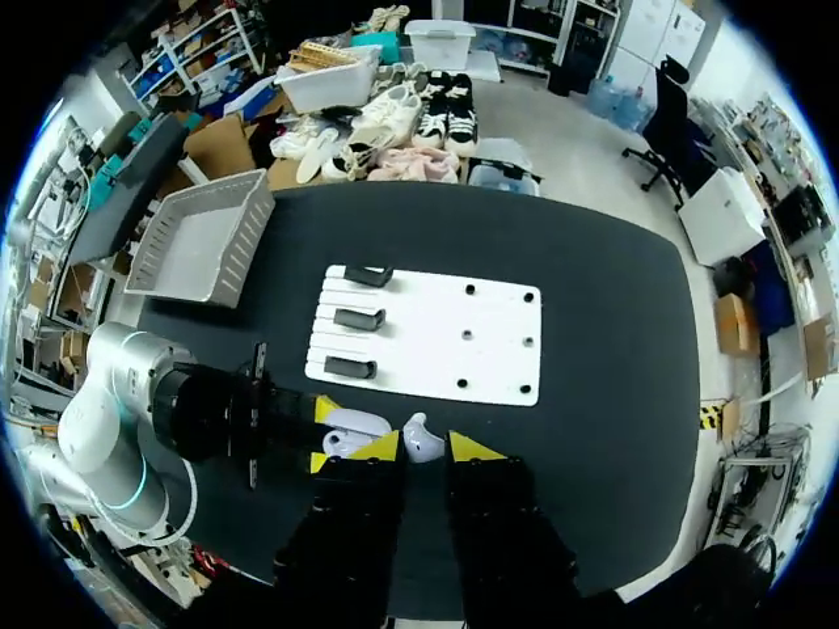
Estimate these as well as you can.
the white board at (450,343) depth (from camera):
34.1cm
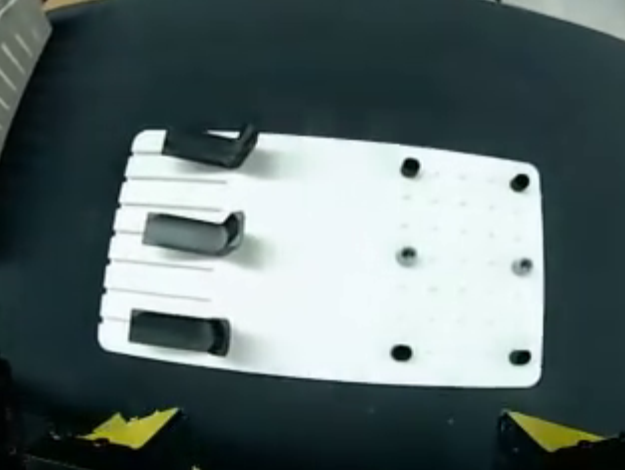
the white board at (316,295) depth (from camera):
26.0cm
